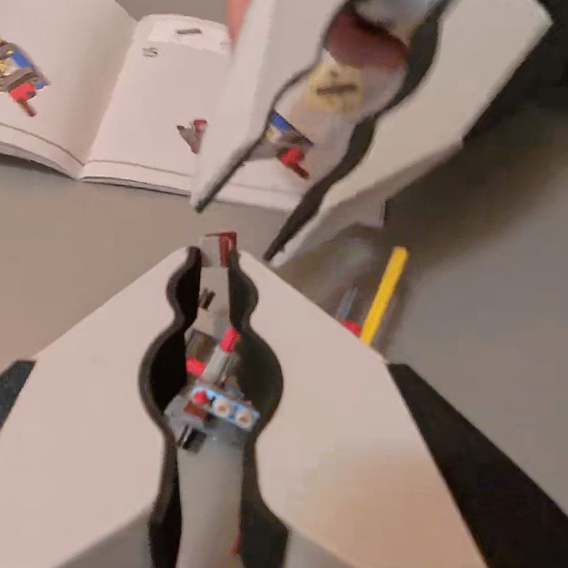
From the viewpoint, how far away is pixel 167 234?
0.24 m

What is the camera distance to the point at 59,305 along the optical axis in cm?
22.0

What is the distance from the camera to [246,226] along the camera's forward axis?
0.805ft

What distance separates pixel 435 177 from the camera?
26.5 cm

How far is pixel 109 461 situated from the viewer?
0.07 meters

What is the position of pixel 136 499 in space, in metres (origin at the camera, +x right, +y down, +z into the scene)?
(-0.019, 0.028, 0.069)

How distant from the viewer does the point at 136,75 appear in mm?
276

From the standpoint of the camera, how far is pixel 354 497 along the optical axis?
74mm

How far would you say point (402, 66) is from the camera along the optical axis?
0.22 metres

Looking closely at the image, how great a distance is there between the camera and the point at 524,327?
23.4 cm
